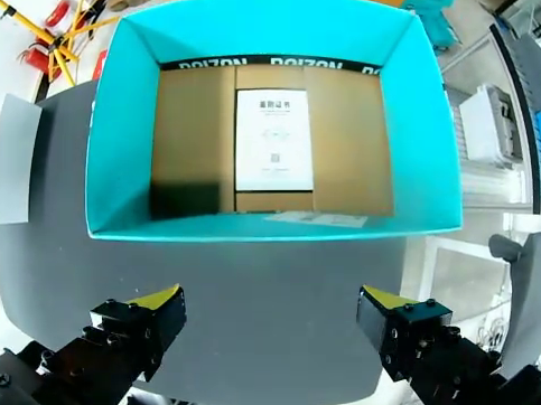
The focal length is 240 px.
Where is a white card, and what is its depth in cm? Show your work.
Position in the image: (273, 139)
Edge pixels: (236, 140), (310, 140)
Apparent size = 310 − 236 = 74 px
True size ≈ 11.1 cm
Distance = focal length × true size / apparent size = 240 × 11.1 / 74 = 36.0 cm
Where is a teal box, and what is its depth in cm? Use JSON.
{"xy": [251, 26], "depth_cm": 24.9}
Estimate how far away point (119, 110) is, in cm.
23.4
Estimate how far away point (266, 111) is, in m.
0.344
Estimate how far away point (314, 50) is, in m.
0.297
